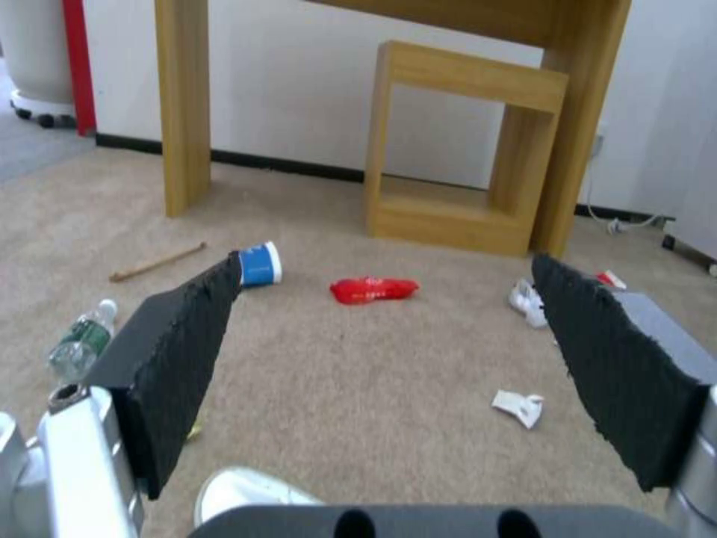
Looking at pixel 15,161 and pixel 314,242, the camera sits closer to pixel 314,242.
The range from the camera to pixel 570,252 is 1.41 m.
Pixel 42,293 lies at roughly 0.74 m from the camera.
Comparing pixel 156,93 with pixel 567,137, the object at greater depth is pixel 156,93.
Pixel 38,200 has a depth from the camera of 1.08 m.
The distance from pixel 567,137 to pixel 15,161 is 1.99 m.
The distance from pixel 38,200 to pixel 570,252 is 1.85 m.
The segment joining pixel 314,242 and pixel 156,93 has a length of 1.02 m.
